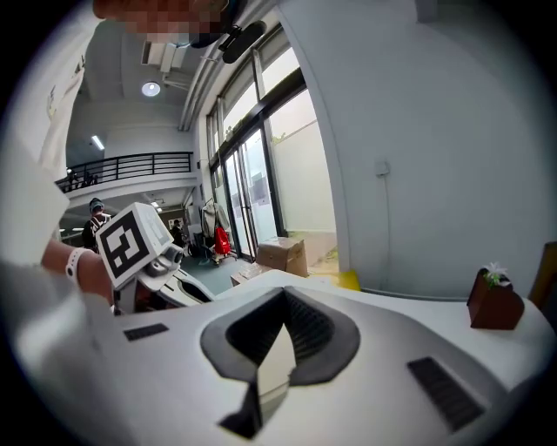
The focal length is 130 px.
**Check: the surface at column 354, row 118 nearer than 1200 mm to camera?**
yes

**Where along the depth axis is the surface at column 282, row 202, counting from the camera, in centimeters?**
178.8 cm

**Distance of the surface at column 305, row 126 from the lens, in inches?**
51.3 in

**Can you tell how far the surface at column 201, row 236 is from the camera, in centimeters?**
336.3 cm

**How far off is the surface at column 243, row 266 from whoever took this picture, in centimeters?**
251.3 cm

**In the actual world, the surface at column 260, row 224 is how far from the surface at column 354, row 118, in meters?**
1.932 m

